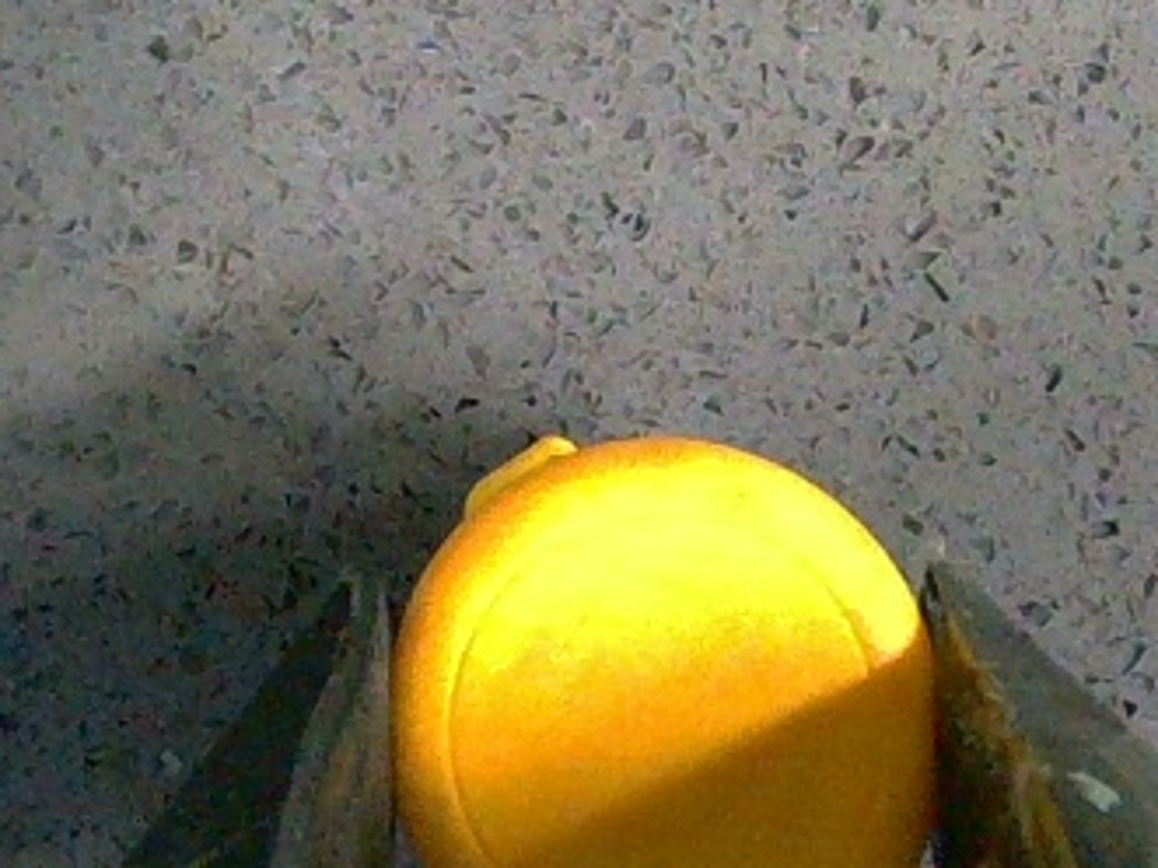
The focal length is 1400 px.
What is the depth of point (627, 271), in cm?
17.5
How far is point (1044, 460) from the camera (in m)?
0.164
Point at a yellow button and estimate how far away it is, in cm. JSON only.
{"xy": [666, 666], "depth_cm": 9.1}
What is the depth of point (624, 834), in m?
0.089
